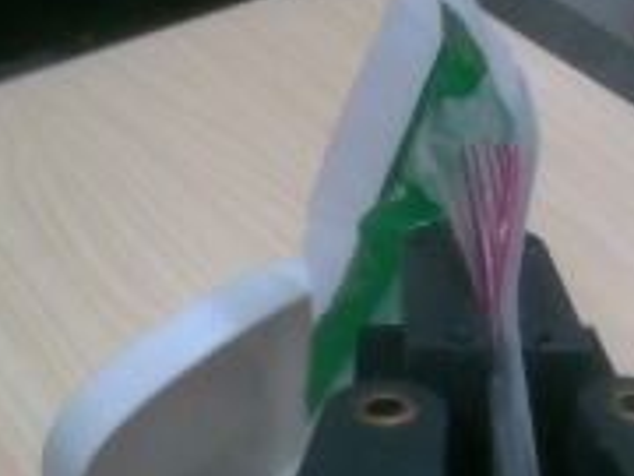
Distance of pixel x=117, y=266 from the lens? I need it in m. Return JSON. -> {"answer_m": 0.384}
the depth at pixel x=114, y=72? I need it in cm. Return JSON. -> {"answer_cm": 49.0}
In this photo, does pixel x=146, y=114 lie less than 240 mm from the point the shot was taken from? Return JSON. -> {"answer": false}
